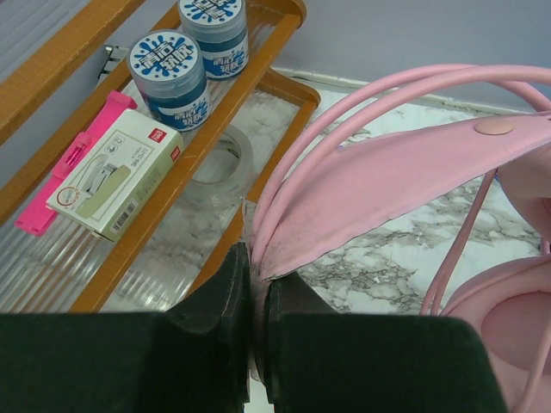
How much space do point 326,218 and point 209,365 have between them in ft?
0.216

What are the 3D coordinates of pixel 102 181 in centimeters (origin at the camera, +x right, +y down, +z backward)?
(-14.8, -2.5, -28.2)

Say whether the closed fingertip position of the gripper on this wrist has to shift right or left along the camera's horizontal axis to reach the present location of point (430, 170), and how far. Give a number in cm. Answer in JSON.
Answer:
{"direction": "right", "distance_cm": 5.4}

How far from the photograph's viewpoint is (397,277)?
45.1cm

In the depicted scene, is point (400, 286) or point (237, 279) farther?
point (400, 286)

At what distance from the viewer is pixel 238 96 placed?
360 mm

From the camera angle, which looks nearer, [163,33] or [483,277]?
[483,277]

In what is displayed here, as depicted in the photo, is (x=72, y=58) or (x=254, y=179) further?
(x=254, y=179)

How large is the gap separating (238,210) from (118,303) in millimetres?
193

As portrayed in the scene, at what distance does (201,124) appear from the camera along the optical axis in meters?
0.346

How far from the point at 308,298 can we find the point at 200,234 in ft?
1.295

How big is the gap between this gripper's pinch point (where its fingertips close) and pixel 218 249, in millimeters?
296

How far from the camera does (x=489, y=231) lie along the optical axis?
18.91 inches

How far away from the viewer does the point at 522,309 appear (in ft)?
0.638

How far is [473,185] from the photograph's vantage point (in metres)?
0.509

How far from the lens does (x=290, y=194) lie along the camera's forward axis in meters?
0.113

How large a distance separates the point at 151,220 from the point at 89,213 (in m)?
0.050

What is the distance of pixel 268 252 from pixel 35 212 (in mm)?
284

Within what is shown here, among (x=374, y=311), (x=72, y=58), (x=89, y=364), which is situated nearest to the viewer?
(x=89, y=364)

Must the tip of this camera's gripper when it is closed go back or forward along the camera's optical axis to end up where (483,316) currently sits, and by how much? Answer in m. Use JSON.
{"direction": "forward", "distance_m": 0.053}

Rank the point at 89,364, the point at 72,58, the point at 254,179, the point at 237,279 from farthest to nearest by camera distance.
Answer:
the point at 254,179, the point at 72,58, the point at 237,279, the point at 89,364

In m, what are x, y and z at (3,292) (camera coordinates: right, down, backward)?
(-0.248, 0.073, -0.300)

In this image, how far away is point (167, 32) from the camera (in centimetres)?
30.4

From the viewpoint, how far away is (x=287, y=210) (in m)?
0.117

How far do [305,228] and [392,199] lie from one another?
2.8cm

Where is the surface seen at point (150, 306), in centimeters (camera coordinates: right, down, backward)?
(-16.2, 12.2, -42.5)

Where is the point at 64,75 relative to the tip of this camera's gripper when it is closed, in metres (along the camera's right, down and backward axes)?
(-0.121, -0.100, -0.050)
